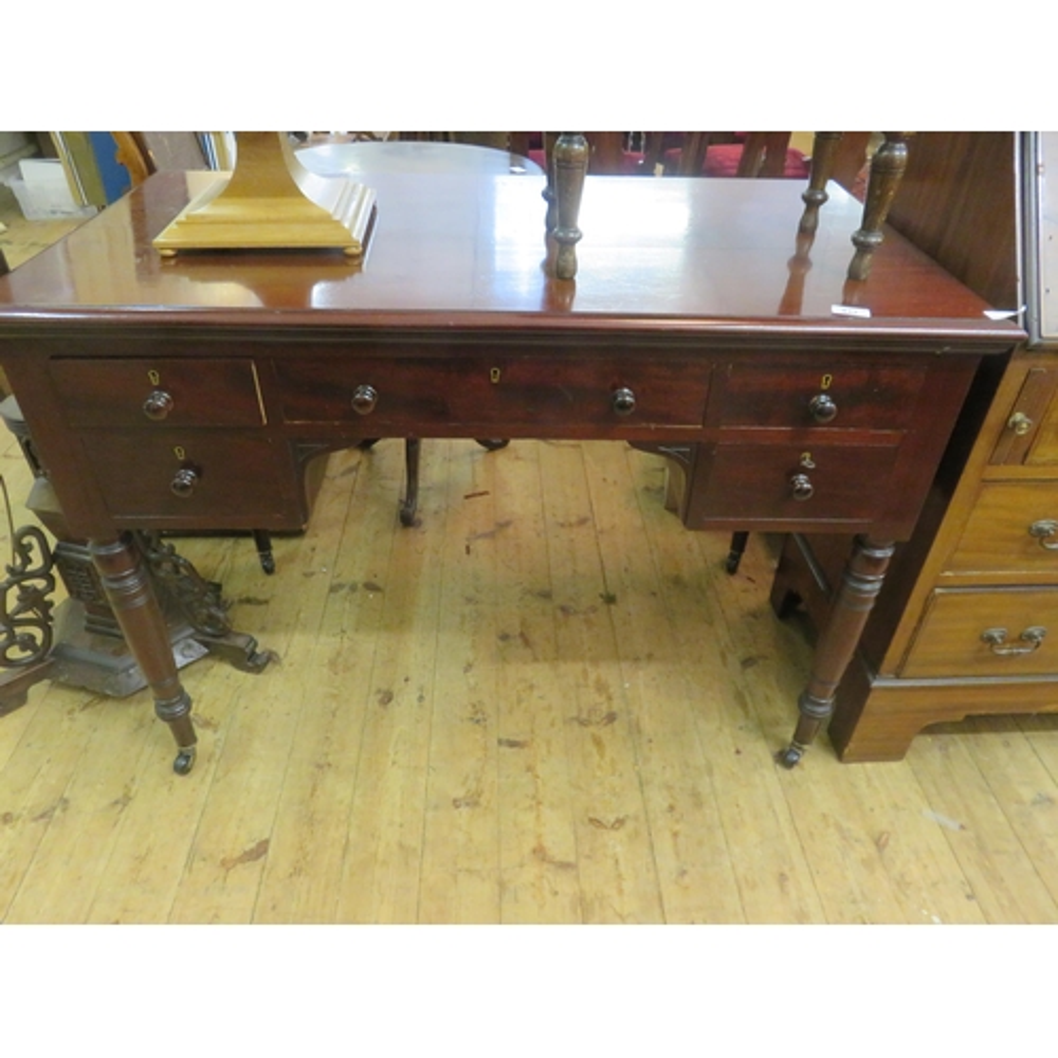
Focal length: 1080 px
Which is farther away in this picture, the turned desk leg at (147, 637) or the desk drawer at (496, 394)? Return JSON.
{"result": "turned desk leg"}
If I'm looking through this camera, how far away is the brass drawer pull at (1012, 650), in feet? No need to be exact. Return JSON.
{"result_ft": 5}
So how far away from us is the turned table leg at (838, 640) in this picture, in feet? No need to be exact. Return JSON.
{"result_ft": 5}
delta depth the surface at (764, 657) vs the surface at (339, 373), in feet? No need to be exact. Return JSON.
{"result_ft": 2}
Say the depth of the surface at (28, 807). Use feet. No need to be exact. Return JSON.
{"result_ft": 5}
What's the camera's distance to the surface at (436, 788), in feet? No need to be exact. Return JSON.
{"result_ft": 5}
